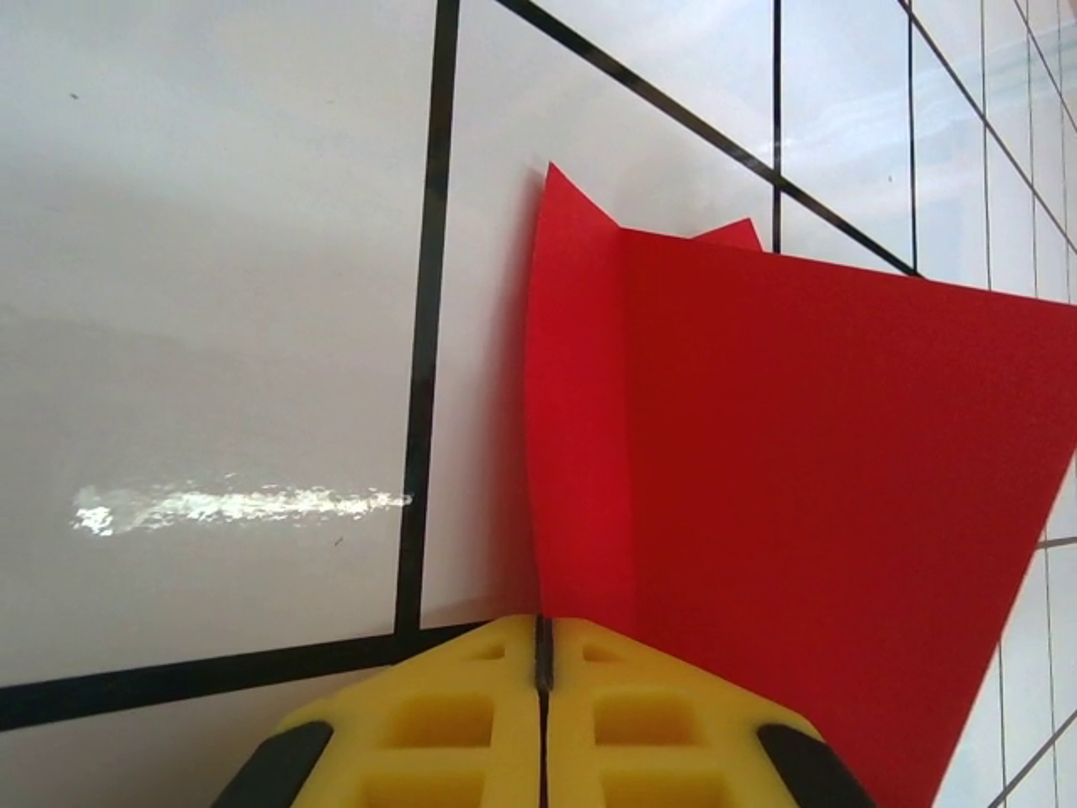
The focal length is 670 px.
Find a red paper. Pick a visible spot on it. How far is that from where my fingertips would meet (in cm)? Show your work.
Where the fingertips would meet: at (545, 650), depth ≈ 9.4 cm
Red paper: at (798, 462), depth ≈ 9.8 cm
Forward = object depth − fingertip depth = 9.8 − 9.4 = 0.4 cm
Right of the fingertips ≈ 3.7 cm
Down from the fingertips ≈ -2.6 cm
Straight-line distance = √(forward² + right² + down²) = √(0.4² + 3.7² + (-2.6)²) = 4.5 cm
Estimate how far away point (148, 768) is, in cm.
6.7
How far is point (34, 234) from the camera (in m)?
0.063
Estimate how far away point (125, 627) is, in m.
0.067
